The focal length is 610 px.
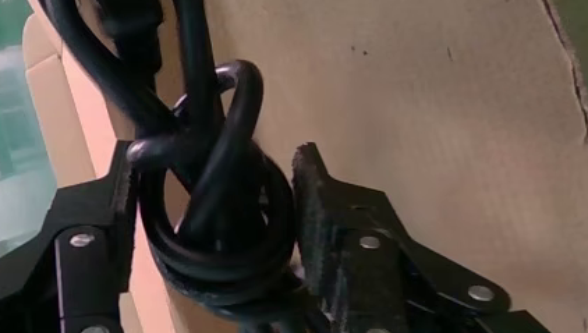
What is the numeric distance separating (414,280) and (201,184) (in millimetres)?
53

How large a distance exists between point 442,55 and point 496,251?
0.061 m

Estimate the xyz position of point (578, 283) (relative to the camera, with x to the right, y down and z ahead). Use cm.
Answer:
(7.5, 3.1, 17.9)

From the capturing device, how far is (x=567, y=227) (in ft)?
0.585

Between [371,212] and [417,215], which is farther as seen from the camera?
[417,215]

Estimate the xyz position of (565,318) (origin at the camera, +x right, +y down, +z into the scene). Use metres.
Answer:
(0.075, 0.043, 0.188)

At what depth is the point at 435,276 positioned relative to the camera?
123 millimetres

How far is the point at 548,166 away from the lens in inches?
6.97

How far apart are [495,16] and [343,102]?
0.062 metres

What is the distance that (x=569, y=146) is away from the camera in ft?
0.567

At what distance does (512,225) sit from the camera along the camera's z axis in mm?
188

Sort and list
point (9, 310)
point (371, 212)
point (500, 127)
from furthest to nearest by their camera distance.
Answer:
point (500, 127)
point (371, 212)
point (9, 310)

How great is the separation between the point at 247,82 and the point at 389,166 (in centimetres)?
8.1

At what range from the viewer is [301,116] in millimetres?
240

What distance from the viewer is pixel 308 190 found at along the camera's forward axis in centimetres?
15.3

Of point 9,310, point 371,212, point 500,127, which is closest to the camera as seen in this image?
point 9,310

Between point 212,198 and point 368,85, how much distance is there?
3.50 inches

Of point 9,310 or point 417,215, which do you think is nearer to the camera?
point 9,310

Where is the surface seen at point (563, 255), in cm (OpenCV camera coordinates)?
(7.2, 2.4, 18.1)

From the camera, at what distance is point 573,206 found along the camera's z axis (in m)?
0.176

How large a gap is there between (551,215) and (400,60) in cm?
6.3

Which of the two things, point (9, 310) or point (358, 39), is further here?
point (358, 39)

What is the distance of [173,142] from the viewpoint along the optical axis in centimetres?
14.3
